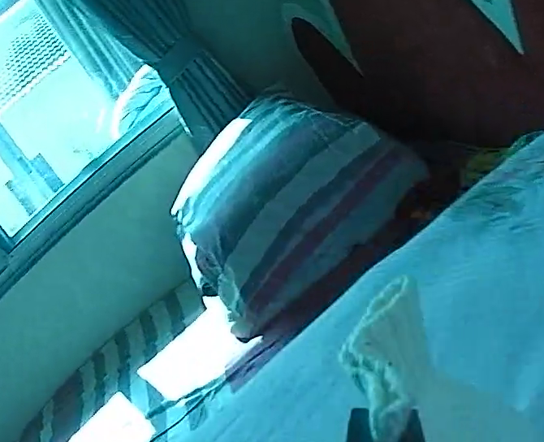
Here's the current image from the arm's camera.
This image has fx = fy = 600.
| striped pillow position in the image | (285, 209) |
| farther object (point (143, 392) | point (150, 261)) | point (150, 261) |
